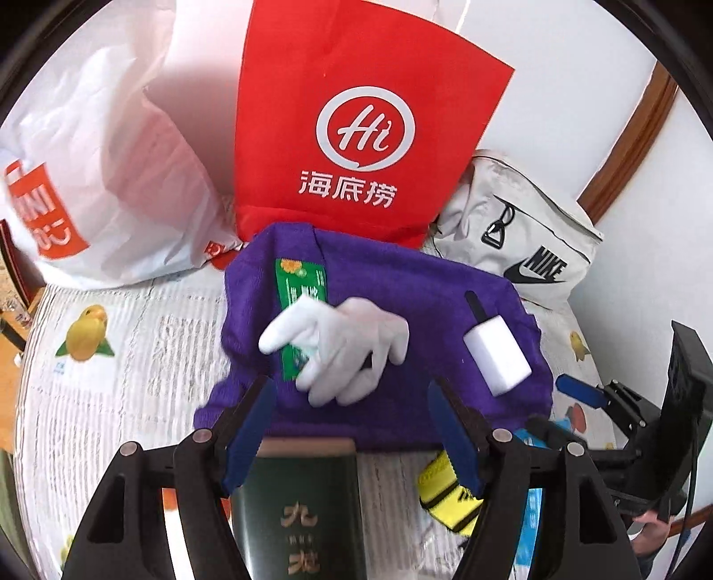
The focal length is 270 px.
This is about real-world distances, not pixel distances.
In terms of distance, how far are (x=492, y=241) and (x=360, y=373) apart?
25.1cm

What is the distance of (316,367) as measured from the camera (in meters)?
0.201

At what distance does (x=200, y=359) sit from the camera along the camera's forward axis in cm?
21.1

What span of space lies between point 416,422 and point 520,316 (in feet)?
0.668

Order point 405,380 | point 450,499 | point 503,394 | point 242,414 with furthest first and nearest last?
1. point 503,394
2. point 405,380
3. point 450,499
4. point 242,414

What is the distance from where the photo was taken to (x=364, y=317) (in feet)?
0.735

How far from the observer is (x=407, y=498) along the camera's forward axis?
195 mm

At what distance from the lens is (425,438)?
0.640ft

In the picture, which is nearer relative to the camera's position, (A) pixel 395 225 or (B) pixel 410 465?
(B) pixel 410 465

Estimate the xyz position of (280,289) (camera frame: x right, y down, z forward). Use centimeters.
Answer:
(-6.8, -2.0, 25.8)

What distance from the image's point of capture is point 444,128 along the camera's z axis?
0.196 meters

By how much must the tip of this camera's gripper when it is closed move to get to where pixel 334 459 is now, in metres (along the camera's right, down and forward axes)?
(-0.010, 0.055, 0.016)

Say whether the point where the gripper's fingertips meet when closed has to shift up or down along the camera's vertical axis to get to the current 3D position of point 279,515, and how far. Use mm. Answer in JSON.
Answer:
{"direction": "down", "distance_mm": 81}

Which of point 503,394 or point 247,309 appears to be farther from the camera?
point 503,394

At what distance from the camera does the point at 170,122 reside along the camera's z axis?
0.487 ft

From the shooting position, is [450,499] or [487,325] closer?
[450,499]

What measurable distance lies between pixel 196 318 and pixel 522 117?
0.531m

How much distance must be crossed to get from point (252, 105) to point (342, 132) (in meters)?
0.080

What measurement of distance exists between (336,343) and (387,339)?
47 millimetres

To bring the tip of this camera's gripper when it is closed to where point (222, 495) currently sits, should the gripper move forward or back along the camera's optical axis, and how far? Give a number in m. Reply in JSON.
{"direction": "back", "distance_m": 0.071}

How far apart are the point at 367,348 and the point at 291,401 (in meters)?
0.077

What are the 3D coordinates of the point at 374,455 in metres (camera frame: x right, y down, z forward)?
(0.020, 0.123, 0.210)

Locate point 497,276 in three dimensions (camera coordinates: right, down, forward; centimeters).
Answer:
(20.2, -4.7, 34.1)

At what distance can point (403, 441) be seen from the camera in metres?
0.189

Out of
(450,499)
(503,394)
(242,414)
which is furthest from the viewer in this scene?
(503,394)

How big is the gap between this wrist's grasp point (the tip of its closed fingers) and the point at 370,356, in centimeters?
7.9

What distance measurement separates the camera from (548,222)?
0.988 feet
